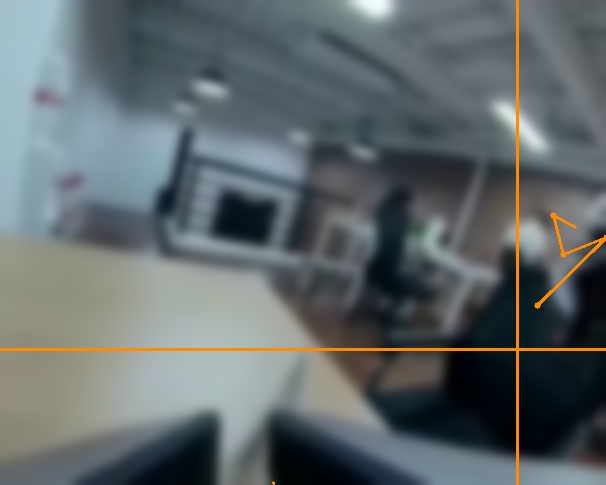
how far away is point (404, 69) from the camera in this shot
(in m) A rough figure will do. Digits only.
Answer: 3.2
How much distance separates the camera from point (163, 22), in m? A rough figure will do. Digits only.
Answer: 3.1
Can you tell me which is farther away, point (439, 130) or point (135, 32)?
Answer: point (439, 130)
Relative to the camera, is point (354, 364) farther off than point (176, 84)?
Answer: No
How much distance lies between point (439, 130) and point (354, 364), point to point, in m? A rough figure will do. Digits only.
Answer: 4.0
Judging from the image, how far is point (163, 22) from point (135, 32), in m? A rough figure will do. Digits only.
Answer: 0.8
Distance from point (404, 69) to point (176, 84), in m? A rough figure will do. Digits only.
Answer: 3.1
